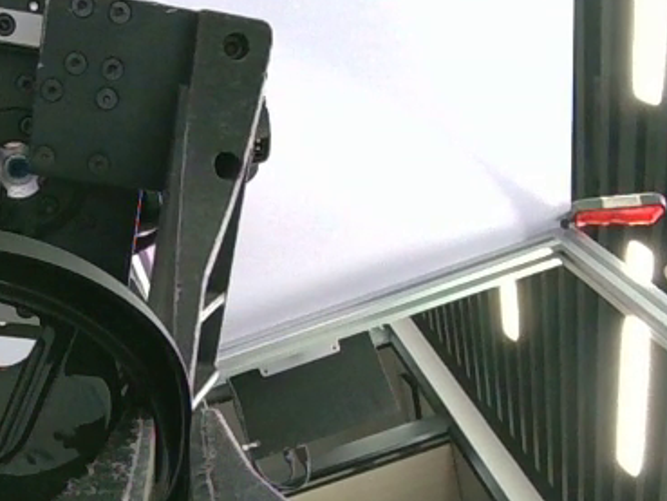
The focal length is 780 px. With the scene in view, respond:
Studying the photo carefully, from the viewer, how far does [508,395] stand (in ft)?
15.519

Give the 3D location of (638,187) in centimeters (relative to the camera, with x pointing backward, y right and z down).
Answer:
(-310.6, 108.7, -22.1)

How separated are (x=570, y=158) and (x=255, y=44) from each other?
809 millimetres

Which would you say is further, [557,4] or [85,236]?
[557,4]

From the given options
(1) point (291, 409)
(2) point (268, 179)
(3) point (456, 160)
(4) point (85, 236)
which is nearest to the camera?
(4) point (85, 236)

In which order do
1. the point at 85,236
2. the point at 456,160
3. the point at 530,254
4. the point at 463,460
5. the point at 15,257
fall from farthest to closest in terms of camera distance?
the point at 463,460 > the point at 530,254 > the point at 456,160 > the point at 85,236 > the point at 15,257

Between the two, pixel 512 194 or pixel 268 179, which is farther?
pixel 512 194

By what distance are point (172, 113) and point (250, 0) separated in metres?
0.563

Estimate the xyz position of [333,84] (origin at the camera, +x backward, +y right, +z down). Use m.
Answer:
(-0.810, -0.004, -0.166)

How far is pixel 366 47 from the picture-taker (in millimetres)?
802

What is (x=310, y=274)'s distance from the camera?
36.15 inches

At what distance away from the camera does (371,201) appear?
2.943 feet

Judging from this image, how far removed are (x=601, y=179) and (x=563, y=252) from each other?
2473mm

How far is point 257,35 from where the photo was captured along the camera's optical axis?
0.683 ft

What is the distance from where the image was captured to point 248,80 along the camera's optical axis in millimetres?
206

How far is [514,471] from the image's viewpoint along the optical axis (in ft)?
15.660

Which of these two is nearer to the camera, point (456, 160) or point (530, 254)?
point (456, 160)

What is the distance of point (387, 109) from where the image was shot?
84.6 centimetres

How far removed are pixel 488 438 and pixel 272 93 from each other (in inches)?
174.75

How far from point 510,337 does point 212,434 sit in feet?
14.851

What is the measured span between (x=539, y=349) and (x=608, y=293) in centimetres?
351.3

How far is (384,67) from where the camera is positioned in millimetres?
821

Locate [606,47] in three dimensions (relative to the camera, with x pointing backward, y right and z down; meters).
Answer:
(-3.078, 0.953, -0.719)
